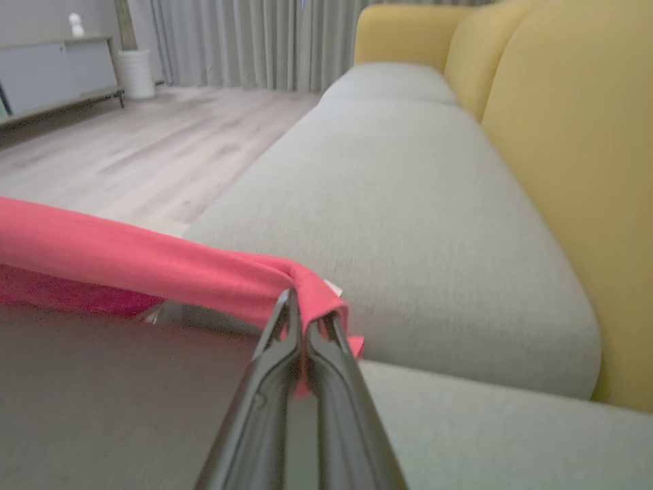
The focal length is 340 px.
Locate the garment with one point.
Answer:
(69, 246)

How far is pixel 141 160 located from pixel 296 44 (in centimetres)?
208.7

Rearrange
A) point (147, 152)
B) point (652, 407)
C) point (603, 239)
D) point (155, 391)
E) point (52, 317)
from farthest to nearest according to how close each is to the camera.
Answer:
point (147, 152) > point (603, 239) > point (652, 407) > point (52, 317) > point (155, 391)

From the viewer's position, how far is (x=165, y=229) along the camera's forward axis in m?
1.107

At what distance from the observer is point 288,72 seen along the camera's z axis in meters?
3.203

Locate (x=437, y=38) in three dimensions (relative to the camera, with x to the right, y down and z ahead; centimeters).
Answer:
(65.8, -123.8, 214.9)

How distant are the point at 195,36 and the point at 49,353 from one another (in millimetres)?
3685

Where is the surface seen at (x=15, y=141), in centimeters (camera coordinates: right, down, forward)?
(-182.6, -61.8, 183.3)

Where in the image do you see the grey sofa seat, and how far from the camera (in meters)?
[407,205], 0.513 meters

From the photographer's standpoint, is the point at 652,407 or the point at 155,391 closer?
the point at 155,391

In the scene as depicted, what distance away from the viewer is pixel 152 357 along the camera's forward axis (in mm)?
250

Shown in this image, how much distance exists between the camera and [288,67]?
318.0 cm

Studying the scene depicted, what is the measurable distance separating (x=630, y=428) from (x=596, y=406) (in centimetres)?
2.6

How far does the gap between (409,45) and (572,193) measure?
202.5 centimetres

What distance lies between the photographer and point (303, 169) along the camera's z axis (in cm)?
61.4

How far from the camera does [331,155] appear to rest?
2.212 ft

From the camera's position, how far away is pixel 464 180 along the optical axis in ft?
2.021

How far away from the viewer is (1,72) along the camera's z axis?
5.317 feet

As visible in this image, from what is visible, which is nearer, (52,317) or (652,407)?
(52,317)
